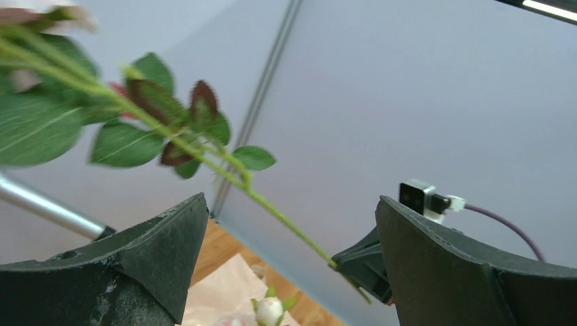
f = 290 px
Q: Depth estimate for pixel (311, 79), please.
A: approximately 88.4 cm
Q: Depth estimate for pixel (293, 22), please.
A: approximately 88.4 cm
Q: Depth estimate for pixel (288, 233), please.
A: approximately 100.4 cm
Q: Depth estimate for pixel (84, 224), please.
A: approximately 48.5 cm
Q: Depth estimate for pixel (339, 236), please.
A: approximately 91.8 cm
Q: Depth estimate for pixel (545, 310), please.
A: approximately 5.3 cm
